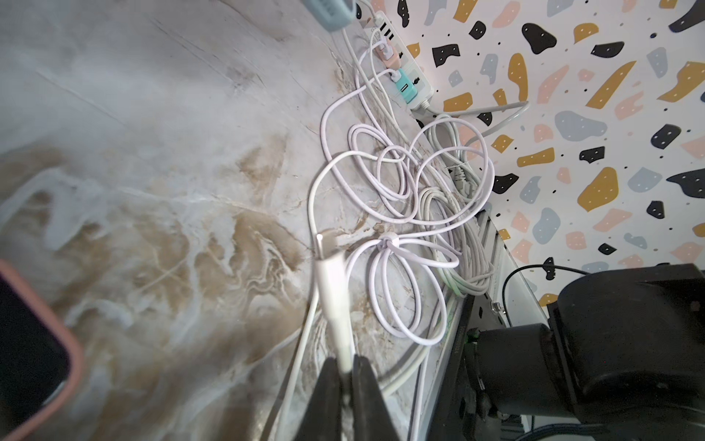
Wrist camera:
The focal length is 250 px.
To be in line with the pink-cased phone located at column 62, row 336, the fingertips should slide 84 millimeters left.
